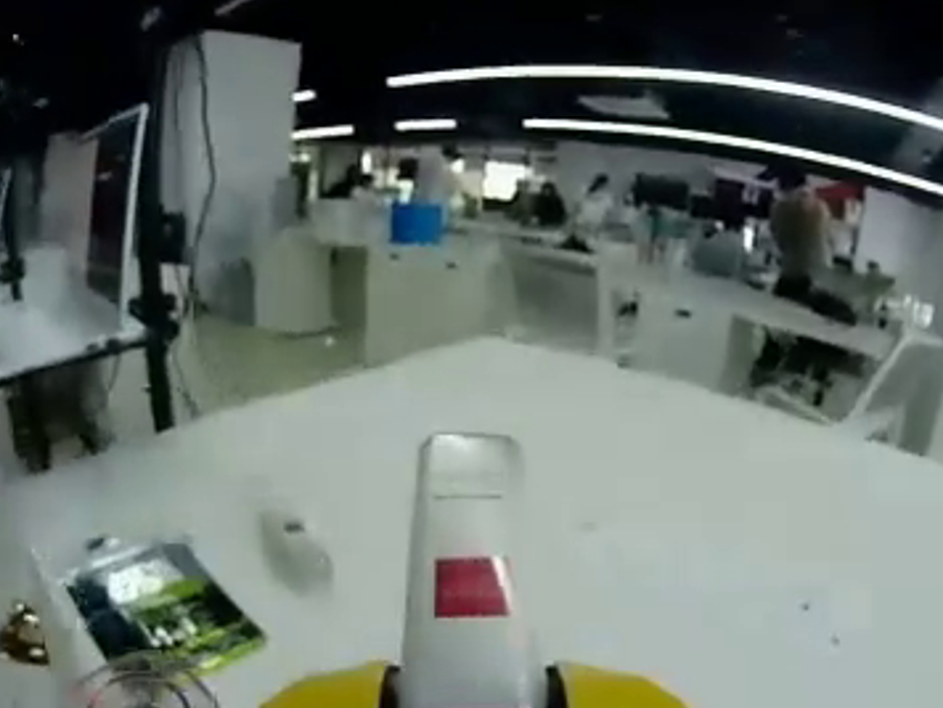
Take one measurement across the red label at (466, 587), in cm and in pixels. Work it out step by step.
Actual size: about 1.5 cm
Edges: (435, 587), (504, 587)
Size in the image = 504 - 435 = 69 px
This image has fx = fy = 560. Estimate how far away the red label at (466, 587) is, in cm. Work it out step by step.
Depth = focal length * actual size / size in the image = 560 * 1.5 / 69 = 12.2 cm
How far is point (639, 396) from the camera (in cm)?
89.6
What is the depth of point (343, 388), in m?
0.803
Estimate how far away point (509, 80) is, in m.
4.706
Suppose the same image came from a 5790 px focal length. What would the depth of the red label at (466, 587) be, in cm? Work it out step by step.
Depth = focal length * actual size / size in the image = 5790 * 1.5 / 69 = 125.9 cm
